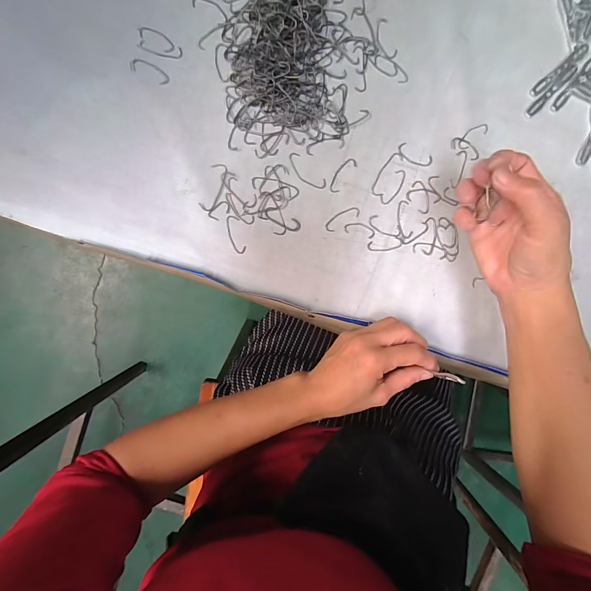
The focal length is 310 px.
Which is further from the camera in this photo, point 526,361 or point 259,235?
point 259,235

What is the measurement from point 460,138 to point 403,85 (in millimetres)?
83

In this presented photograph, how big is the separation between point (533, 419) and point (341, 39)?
15.54 inches

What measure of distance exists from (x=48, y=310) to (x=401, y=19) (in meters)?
1.384

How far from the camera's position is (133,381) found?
1121 millimetres

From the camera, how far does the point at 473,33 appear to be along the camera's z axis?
1.061 feet

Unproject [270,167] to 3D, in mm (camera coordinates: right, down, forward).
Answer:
(-26, -133, 325)

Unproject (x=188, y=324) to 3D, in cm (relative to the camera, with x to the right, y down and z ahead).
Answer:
(-40.0, 11.0, 116.7)

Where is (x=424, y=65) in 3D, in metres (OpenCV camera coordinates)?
(0.133, -0.239, 0.325)

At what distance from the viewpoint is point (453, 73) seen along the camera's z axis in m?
0.326

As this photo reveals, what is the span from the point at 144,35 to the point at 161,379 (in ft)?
3.494

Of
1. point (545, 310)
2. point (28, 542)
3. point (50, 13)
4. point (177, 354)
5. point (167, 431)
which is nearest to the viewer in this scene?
point (28, 542)

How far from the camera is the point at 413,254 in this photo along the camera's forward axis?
1.108ft

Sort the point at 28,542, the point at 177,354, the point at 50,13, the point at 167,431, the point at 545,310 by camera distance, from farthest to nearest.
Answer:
the point at 177,354 > the point at 50,13 > the point at 167,431 > the point at 545,310 > the point at 28,542

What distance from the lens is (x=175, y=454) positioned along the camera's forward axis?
27.1cm

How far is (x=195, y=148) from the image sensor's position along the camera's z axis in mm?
322

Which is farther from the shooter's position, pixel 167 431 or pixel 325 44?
pixel 325 44

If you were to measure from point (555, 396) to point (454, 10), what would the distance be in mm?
379

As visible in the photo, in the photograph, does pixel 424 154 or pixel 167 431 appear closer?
pixel 167 431

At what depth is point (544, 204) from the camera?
0.218 m

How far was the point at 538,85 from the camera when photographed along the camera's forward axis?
33.0 cm

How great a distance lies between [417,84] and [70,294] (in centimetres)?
128.0

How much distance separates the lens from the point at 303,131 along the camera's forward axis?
325mm
